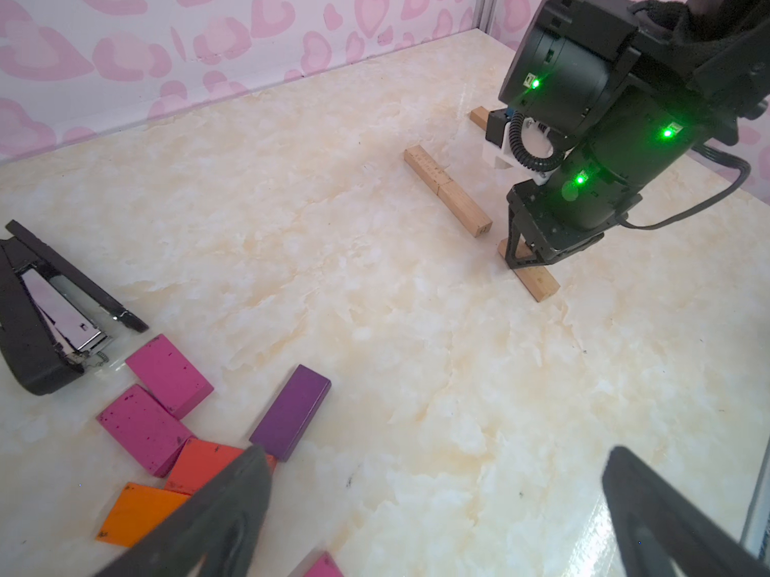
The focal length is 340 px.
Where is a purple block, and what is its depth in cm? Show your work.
Position in the image: (291, 412)
Edges: (274, 401), (308, 423)
Apparent size = sqrt((308 - 274)^2 + (423 - 401)^2) = 40 px
Real size ≈ 3.1 cm
Distance from the camera = focal length * real size / apparent size = 340 * 3.1 / 40 = 26.4 cm
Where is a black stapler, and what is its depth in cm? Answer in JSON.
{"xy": [46, 304], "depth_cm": 26.7}
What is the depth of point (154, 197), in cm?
36.8
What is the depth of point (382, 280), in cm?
35.2
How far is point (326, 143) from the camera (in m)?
0.459
